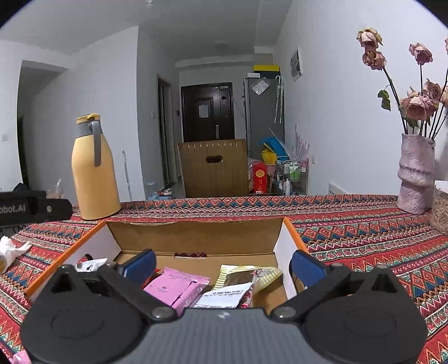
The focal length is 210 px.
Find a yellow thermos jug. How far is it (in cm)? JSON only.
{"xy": [92, 163], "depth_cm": 49.2}
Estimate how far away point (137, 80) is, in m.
2.301
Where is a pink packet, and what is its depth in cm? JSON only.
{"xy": [176, 288], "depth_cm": 24.8}
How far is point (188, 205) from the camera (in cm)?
60.9
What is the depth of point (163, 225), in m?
0.342
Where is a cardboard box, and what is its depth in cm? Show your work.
Pixel: (213, 167)
Endpoints: (181, 170), (247, 167)
Size in pixels = √((247 − 181)² + (170 − 167)²) = 66 px
Actual size ≈ 37.8 cm
Distance = focal length × actual size / size in pixels = 210 × 37.8 / 66 = 120.3 cm
